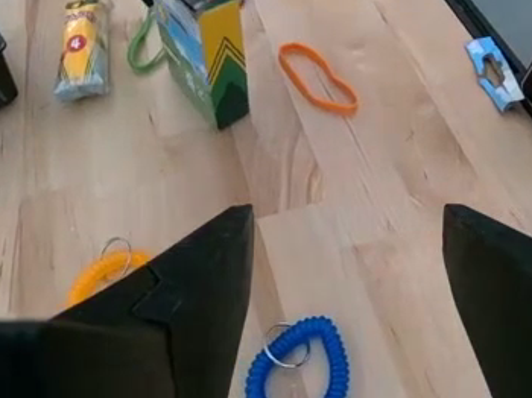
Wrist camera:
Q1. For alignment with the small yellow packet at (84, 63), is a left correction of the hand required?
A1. yep

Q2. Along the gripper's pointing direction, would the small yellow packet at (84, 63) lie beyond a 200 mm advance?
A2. yep

